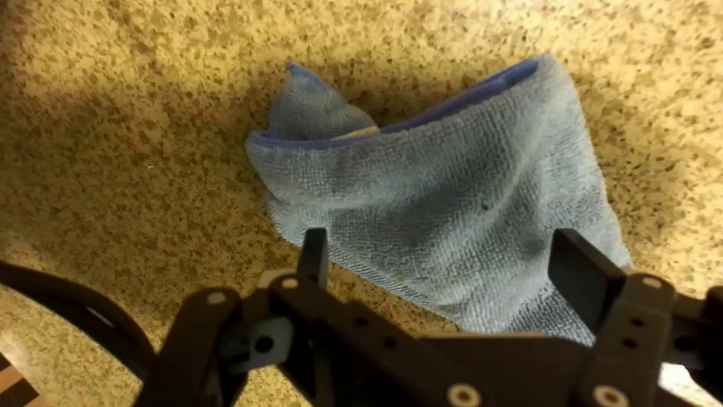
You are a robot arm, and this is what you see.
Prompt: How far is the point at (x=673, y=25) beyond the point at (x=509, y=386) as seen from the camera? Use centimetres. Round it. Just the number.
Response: 9

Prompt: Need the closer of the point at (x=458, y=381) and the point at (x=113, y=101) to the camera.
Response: point at (x=458, y=381)

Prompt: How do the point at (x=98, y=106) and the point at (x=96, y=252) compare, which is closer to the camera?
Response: point at (x=98, y=106)

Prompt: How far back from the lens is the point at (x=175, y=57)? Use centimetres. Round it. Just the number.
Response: 25

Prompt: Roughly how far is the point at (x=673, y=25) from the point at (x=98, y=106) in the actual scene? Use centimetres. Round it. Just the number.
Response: 33

